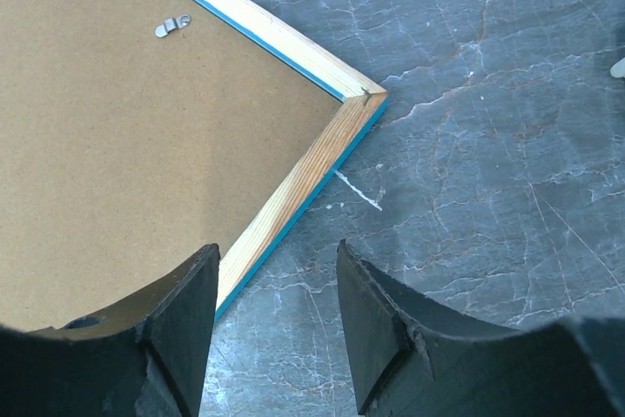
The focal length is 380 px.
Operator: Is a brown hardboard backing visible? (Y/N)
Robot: Y
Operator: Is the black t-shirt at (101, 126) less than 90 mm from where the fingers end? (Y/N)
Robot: Not in this picture
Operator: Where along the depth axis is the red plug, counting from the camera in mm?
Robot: Not visible
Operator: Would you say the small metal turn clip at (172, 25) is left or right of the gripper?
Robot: Left
